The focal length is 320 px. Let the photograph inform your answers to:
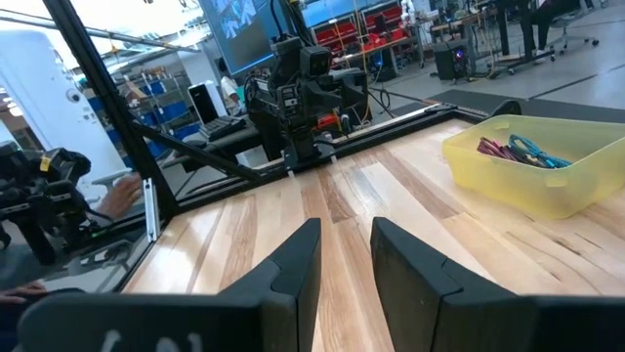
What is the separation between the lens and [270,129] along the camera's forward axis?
46.49 inches

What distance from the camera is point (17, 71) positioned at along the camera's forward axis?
313.7 cm

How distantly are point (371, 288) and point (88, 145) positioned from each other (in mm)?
4168

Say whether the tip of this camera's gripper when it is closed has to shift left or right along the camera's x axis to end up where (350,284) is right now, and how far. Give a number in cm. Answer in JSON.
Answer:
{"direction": "right", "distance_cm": 3.2}

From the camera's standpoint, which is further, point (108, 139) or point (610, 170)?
point (108, 139)

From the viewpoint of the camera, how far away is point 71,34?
0.605 meters

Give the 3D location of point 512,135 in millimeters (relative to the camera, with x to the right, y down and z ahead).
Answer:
(297, -63, 463)

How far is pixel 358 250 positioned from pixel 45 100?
13.743 feet

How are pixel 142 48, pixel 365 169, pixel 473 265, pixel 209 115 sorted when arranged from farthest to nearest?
1. pixel 142 48
2. pixel 209 115
3. pixel 365 169
4. pixel 473 265

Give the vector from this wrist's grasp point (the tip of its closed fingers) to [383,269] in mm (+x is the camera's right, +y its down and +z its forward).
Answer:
(9, 7, -23)

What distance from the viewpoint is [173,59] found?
431.7 cm

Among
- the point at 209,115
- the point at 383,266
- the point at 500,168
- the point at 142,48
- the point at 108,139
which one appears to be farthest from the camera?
the point at 142,48

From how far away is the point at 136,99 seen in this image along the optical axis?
13.627ft

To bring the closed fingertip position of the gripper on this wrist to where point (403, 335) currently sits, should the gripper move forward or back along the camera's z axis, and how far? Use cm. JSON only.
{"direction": "back", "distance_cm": 3.6}

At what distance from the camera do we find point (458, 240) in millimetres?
376

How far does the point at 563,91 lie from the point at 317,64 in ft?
10.643

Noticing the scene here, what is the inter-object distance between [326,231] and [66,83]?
4178 mm

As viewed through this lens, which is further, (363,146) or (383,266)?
(363,146)

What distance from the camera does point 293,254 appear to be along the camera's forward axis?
7.5 cm

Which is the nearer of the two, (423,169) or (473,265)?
(473,265)

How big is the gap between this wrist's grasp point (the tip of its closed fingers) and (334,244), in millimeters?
351

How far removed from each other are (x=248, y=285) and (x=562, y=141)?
1.622ft

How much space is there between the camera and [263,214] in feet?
2.060

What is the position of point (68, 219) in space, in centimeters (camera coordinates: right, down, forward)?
(-64.4, 10.9, 80.8)

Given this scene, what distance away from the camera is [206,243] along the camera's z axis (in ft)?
1.947

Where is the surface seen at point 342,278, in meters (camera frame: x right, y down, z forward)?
(0.034, 0.123, 0.382)

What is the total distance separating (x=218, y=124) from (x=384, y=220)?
1386 mm
